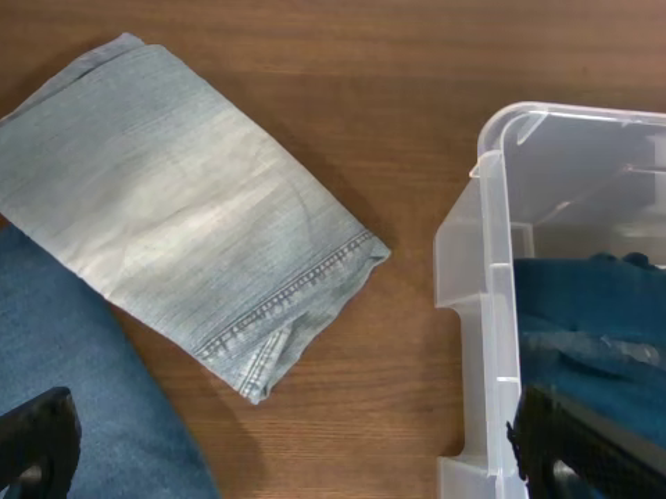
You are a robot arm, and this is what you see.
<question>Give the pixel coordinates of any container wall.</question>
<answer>(482,277)</answer>
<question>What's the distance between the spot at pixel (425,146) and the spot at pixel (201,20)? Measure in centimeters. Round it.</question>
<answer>23</answer>
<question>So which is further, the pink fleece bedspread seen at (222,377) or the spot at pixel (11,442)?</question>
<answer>no pink fleece bedspread in this image</answer>
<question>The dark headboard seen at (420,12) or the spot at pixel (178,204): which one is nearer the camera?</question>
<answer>not visible</answer>
